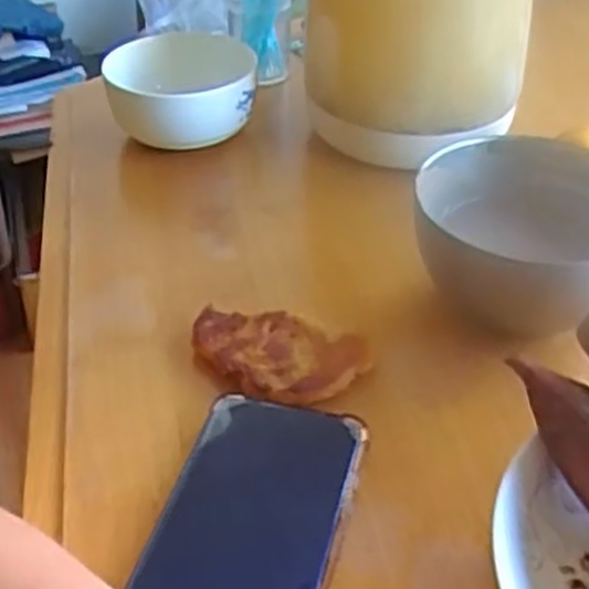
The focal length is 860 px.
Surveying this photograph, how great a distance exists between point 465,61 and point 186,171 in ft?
0.663

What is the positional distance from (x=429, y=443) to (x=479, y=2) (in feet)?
0.917

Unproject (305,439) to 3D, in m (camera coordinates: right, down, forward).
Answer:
(0.005, 0.062, 0.379)

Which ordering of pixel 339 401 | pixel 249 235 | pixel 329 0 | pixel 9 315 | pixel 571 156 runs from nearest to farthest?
pixel 339 401, pixel 571 156, pixel 249 235, pixel 329 0, pixel 9 315

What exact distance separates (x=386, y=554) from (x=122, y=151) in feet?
1.202

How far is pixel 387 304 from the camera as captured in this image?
1.538 feet

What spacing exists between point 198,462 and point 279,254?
158 mm

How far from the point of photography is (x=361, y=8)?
545 mm

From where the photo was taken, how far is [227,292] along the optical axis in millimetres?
464

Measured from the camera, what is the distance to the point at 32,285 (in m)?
1.511

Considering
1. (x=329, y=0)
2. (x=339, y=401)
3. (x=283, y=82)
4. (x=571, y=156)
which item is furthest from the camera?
(x=283, y=82)

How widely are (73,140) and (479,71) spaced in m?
0.293

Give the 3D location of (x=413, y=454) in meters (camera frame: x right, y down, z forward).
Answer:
(0.053, 0.070, 0.387)

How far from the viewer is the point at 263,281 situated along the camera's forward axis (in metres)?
0.479

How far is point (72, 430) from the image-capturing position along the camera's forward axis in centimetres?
40.4

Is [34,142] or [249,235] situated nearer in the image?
[249,235]

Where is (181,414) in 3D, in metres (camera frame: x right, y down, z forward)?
(-0.053, 0.056, 0.411)

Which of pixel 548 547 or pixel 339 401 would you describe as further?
pixel 339 401

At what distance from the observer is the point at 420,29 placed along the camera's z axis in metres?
0.529

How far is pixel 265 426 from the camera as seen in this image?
38.9cm

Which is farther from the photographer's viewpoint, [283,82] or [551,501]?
[283,82]

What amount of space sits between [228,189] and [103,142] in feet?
0.382

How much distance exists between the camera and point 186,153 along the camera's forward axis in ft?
1.947
